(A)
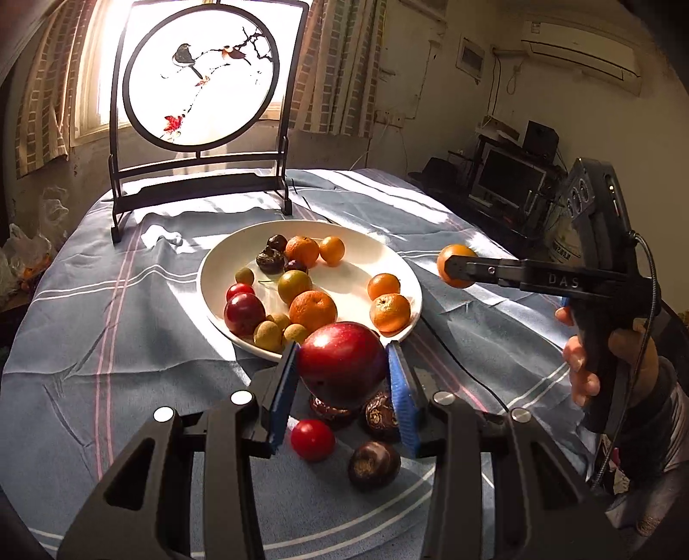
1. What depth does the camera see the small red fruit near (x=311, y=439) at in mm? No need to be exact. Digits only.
157
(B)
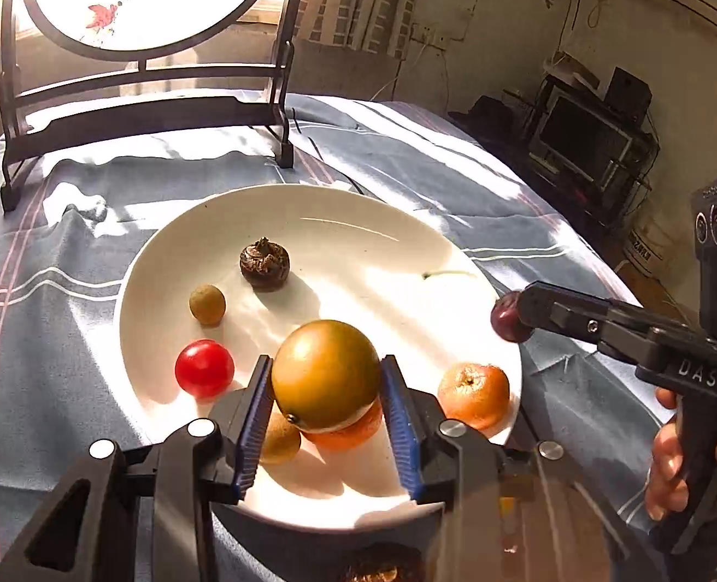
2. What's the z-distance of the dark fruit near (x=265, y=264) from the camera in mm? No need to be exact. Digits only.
211
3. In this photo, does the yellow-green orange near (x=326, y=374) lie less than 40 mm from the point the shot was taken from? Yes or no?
no
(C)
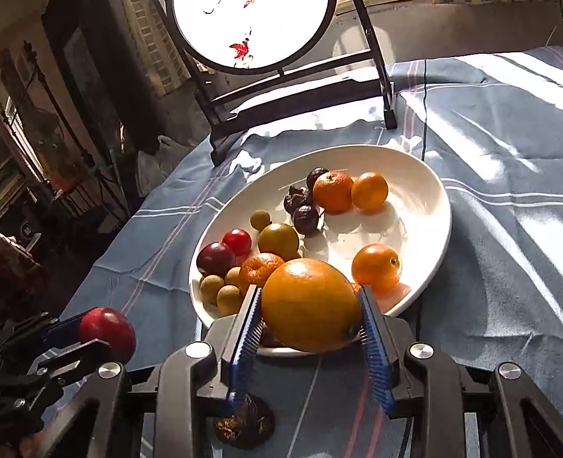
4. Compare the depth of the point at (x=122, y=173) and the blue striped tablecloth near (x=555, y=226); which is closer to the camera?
blue striped tablecloth near (x=555, y=226)
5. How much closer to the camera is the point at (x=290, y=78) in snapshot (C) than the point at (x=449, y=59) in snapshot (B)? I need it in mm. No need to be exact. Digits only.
626
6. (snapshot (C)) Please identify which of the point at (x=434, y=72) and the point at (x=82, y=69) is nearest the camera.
point at (x=434, y=72)
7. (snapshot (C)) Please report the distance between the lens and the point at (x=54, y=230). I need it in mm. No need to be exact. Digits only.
2989
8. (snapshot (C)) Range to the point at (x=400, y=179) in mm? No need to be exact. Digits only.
288
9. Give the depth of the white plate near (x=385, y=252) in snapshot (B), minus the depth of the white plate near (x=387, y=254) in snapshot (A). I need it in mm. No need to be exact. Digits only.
-87
